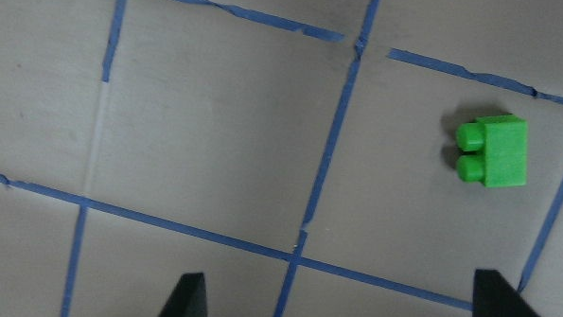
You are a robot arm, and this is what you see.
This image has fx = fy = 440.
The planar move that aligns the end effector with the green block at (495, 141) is 16.3 centimeters right and 1.3 centimeters up.
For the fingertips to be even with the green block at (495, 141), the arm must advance 25.0 centimeters.
